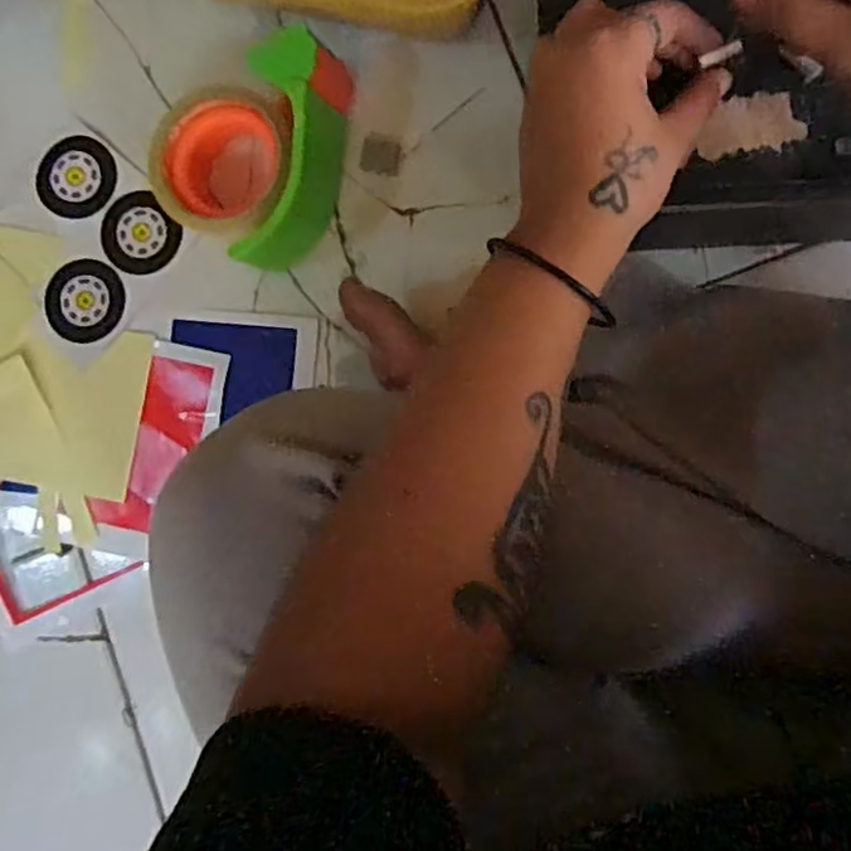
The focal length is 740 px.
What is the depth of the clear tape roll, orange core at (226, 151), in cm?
47.0
